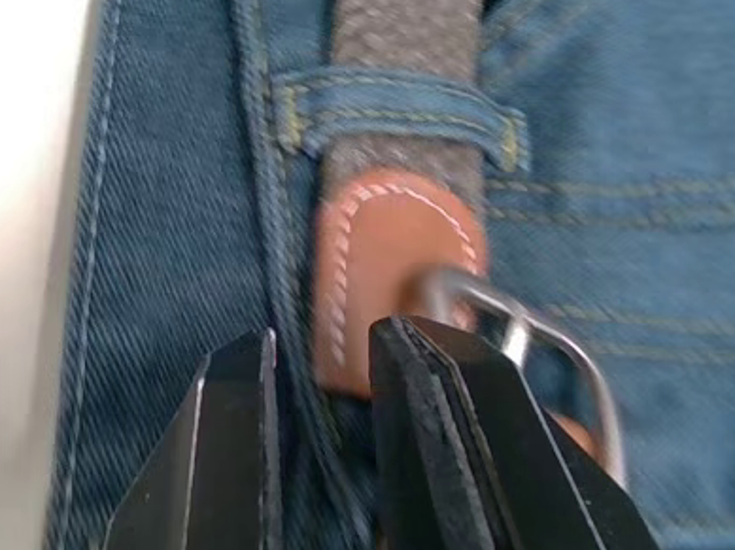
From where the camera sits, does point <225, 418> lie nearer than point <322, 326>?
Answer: yes
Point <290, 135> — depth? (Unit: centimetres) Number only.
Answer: 12.0
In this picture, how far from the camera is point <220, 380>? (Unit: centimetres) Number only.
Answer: 7.8
